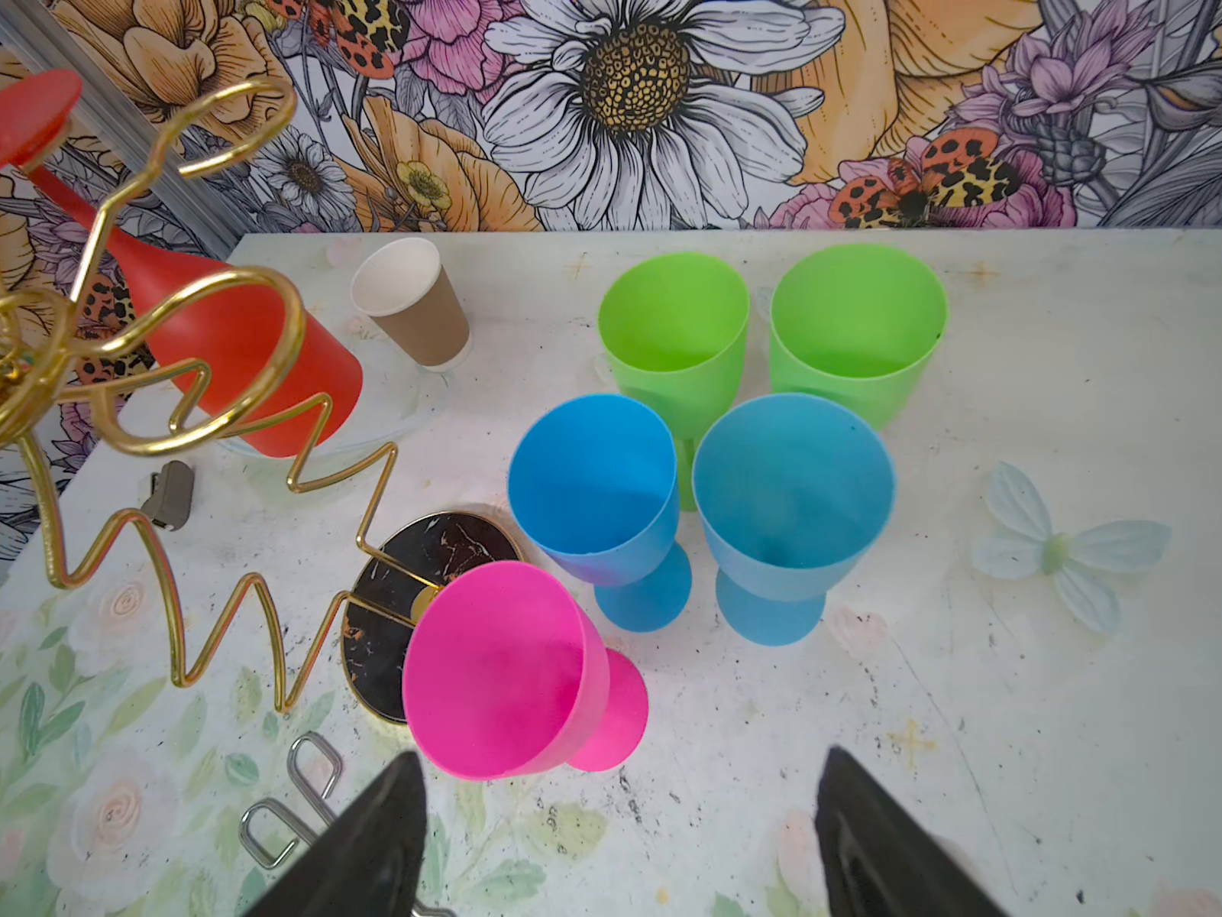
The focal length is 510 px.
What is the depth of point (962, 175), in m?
0.457
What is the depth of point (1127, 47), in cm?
36.0
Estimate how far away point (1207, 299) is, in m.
0.394
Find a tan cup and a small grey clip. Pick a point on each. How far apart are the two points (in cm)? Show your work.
Tan cup: at (402, 291), depth ≈ 48.3 cm
Small grey clip: at (169, 504), depth ≈ 50.0 cm
Offset in the image plane ≈ 30.1 cm
Depth offset = 50.0 − 48.3 = 1.7 cm
Distance = √(offset in the image plane² + depth offset²) = √(30.1² + 1.7²) = 30.1 cm
